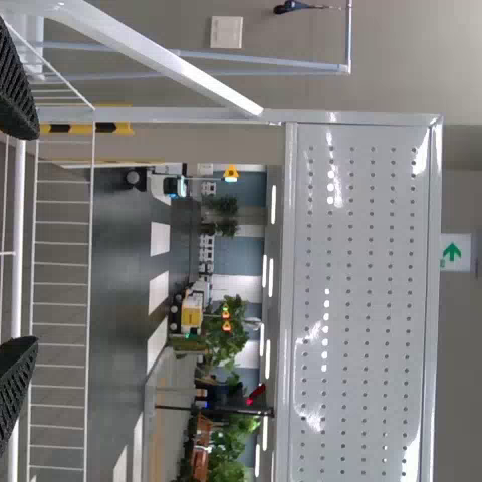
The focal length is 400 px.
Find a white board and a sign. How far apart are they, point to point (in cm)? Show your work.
White board: at (368, 300), depth ≈ 48.6 cm
Sign: at (455, 253), depth ≈ 232.3 cm
Gap across the image ≈ 132.8 cm
Depth gap = 232.3 - 48.6 = 183.7 cm
Distance = sqrt(gap across the image^2 + depth gap^2) = sqrt(132.8^2 + 183.7^2) = 226.7 cm
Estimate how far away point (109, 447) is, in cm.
423.0
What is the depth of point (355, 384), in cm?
48.8
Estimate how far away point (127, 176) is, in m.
4.608
